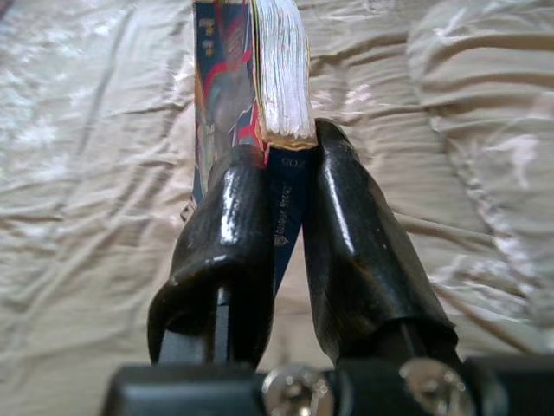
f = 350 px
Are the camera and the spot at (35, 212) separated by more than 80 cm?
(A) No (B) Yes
(A)
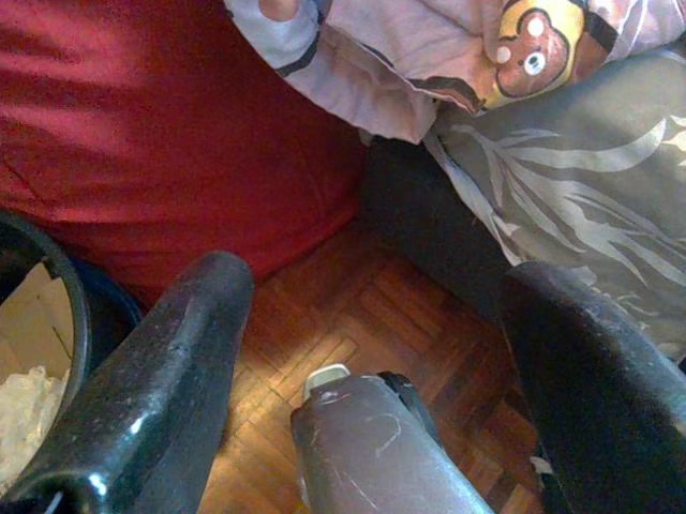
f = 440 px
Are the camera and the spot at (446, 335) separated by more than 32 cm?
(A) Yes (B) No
(A)
